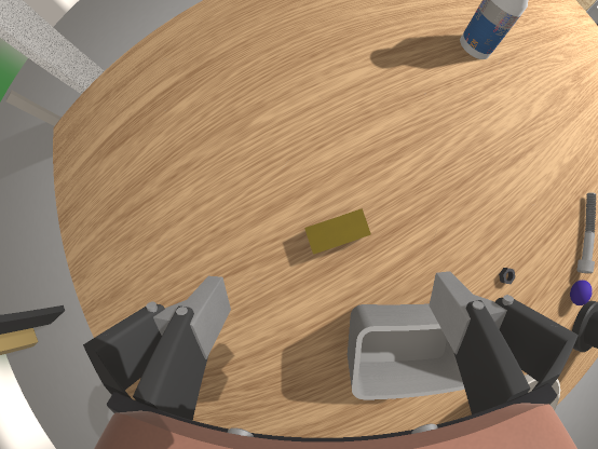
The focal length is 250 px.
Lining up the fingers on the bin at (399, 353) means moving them 3 in to the right and 6 in down.
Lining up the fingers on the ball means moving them 14 in to the right and 4 in down.
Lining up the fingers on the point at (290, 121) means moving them 2 in to the left and 3 in up.
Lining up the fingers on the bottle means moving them 9 in to the right and 10 in up.
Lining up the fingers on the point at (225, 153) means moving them 5 in to the left and 2 in up.
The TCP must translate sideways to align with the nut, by 8 in to the right.
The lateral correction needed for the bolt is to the right.
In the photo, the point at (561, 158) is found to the right of the gripper.
